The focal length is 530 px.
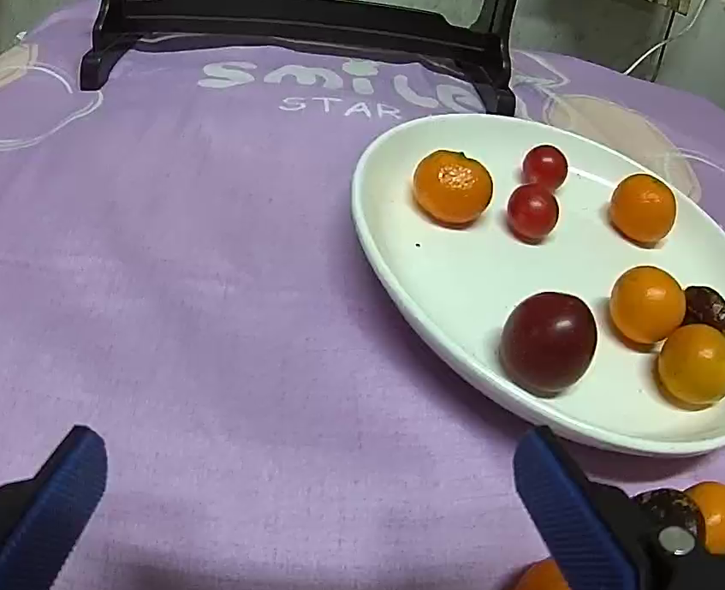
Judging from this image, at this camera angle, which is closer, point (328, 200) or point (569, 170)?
point (328, 200)

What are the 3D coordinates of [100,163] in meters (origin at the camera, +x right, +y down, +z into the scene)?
(-0.149, -0.075, 0.268)

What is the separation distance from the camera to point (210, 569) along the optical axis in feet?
0.460

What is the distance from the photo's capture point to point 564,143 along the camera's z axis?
341 mm

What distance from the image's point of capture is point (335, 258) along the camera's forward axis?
0.251m

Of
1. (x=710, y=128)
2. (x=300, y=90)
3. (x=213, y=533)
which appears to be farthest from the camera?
(x=710, y=128)

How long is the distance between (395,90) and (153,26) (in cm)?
22.1

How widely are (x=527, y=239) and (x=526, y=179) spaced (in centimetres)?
5.7

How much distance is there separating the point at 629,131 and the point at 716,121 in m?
0.233

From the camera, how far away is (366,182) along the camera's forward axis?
0.250 meters

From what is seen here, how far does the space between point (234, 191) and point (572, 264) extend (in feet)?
0.623

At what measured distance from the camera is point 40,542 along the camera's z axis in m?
0.071

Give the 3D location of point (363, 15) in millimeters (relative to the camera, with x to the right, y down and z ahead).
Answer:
(5, -242, 413)

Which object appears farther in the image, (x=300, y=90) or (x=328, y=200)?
(x=300, y=90)

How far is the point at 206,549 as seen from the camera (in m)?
0.144

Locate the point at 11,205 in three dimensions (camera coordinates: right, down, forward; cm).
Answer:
(-18.2, -4.6, 22.7)

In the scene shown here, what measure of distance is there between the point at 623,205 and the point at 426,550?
241 millimetres

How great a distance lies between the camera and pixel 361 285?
241mm

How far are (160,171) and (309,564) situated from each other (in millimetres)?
220

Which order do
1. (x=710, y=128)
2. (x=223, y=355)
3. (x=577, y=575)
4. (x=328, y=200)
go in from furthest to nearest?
(x=710, y=128)
(x=328, y=200)
(x=223, y=355)
(x=577, y=575)

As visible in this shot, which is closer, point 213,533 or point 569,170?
point 213,533

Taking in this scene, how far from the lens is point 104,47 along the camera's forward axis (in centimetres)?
35.8

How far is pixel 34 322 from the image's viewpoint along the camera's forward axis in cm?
18.5
